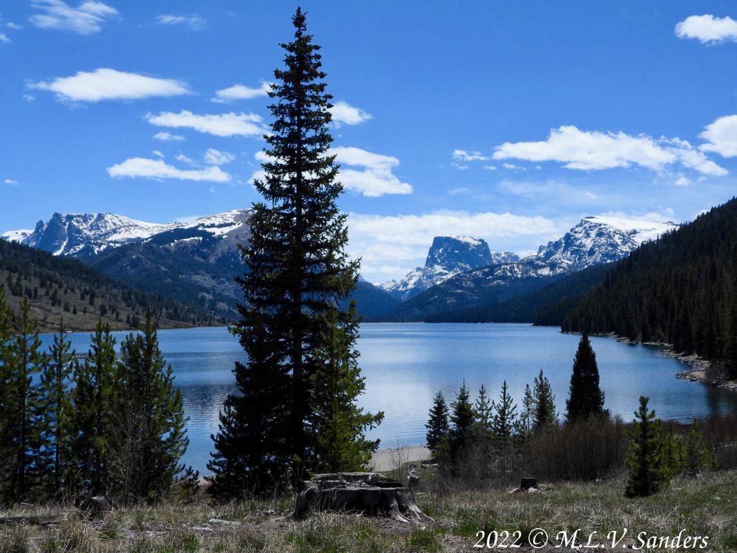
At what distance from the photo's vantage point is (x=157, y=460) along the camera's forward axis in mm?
26547

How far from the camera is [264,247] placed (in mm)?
22625

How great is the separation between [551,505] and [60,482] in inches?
1119

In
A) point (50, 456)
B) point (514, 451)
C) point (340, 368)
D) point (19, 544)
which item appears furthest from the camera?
point (514, 451)

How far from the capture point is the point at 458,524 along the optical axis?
30.4ft

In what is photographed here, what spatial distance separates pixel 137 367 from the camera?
28688 millimetres

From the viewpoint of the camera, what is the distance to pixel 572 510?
10875 millimetres

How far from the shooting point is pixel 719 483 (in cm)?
1697

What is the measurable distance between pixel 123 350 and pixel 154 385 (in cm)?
294

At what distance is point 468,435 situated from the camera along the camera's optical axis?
136 feet

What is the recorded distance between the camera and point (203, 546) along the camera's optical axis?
739 centimetres

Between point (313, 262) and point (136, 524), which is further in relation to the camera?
point (313, 262)

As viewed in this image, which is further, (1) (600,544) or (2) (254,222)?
(2) (254,222)

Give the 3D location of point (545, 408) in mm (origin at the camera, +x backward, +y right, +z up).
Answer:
(-46875, 16043, -11938)

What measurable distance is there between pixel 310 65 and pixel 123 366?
61.9 feet

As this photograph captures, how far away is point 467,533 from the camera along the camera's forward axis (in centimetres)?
856

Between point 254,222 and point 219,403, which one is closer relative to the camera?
point 254,222

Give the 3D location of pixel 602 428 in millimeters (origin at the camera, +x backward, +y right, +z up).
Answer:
(-31891, 14453, -9358)

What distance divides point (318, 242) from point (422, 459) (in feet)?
109

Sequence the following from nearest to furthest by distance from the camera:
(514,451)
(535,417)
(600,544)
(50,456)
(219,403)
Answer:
(600,544)
(50,456)
(514,451)
(535,417)
(219,403)

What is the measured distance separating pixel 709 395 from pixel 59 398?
264 ft

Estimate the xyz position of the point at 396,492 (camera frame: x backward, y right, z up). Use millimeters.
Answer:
(-9859, 540, -4119)

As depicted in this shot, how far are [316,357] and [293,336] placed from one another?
1.38 meters
